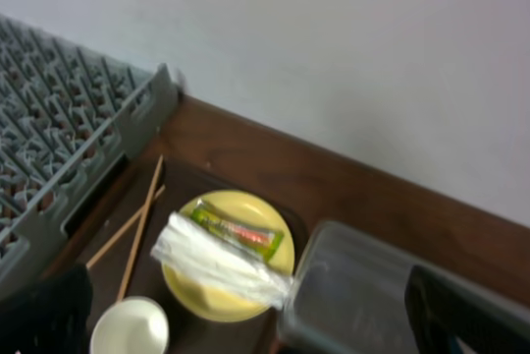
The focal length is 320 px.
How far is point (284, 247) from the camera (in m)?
0.46
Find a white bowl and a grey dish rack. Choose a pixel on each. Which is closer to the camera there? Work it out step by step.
White bowl: pixel (131, 332), depth ≈ 37.0 cm
Grey dish rack: pixel (47, 109), depth ≈ 57.6 cm
Compare the depths: 37.0 < 57.6
Closer to the camera: white bowl
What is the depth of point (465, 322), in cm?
7.1
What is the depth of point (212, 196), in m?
0.51
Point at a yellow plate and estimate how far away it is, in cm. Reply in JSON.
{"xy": [215, 305], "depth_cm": 42.8}
